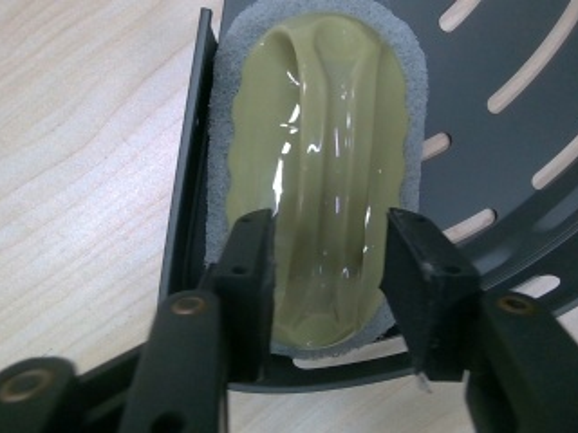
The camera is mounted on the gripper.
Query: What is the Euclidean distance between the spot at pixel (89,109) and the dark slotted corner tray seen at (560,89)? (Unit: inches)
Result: 7.9
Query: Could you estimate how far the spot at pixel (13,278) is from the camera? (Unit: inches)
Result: 6.5
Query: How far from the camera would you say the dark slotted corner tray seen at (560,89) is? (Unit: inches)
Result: 6.7
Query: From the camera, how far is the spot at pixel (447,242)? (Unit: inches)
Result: 3.3
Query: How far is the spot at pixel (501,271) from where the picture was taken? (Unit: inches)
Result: 7.0
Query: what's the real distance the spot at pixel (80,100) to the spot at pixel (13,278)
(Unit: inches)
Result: 3.2
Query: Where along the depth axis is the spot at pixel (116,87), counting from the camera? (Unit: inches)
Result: 6.2
